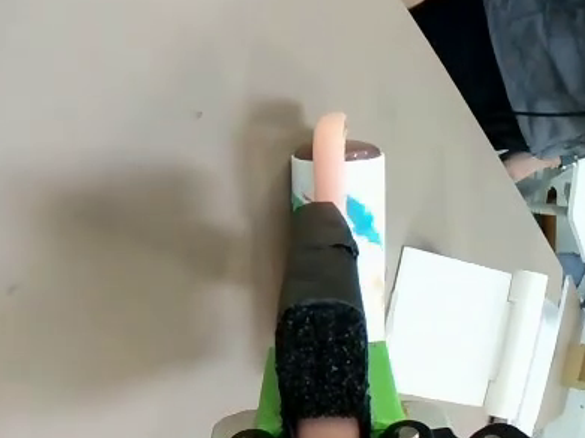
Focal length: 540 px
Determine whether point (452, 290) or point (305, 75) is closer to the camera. point (305, 75)
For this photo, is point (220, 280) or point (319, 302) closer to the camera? point (319, 302)
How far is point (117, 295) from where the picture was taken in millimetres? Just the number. 187
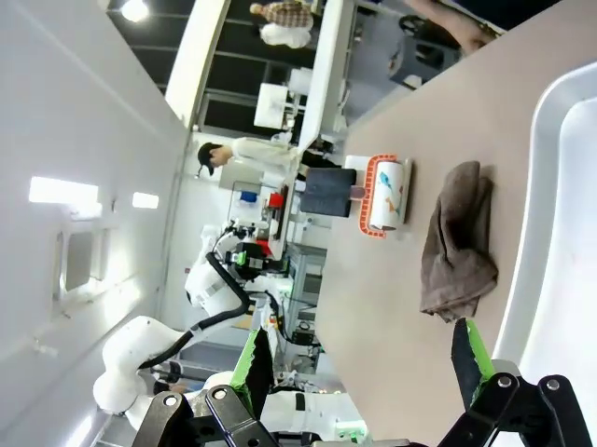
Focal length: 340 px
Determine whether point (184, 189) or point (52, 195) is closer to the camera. point (52, 195)
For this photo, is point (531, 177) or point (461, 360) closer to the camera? point (461, 360)
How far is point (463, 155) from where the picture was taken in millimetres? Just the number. 382
